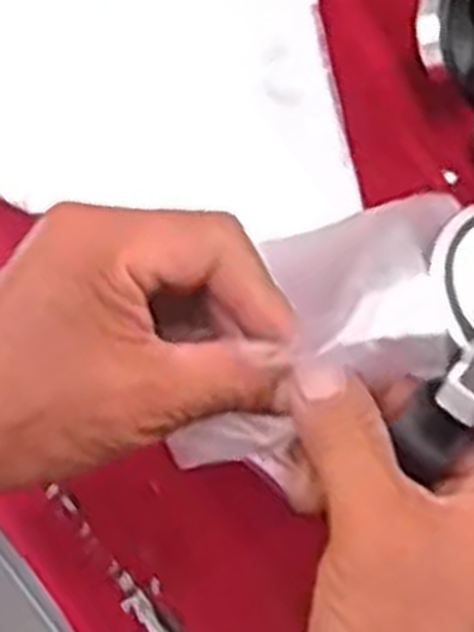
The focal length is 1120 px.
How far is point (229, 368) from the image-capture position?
1.209 feet

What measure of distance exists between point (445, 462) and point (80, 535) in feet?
0.69

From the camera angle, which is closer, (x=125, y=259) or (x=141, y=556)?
(x=125, y=259)

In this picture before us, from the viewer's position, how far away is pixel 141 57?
0.65 m

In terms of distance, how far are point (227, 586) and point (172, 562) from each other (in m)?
0.03

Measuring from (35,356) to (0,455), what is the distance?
3.4cm

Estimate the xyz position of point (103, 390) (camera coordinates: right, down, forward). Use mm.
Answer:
(-42, 23, 353)

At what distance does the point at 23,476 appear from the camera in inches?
14.12

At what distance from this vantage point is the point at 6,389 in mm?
353

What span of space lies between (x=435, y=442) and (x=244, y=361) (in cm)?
6.6

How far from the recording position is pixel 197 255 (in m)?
0.36

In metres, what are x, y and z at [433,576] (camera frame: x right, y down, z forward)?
(0.055, 0.073, 0.328)

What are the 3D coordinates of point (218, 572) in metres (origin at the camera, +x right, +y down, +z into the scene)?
(-0.009, 0.117, 0.526)

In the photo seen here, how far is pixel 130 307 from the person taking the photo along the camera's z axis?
357 mm

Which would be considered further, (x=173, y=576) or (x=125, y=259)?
(x=173, y=576)

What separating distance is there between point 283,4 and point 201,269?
0.35 metres

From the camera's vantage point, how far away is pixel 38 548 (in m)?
0.51

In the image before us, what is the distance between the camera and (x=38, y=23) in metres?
0.66

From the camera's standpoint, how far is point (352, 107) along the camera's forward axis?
690 millimetres

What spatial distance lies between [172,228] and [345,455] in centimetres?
8.8
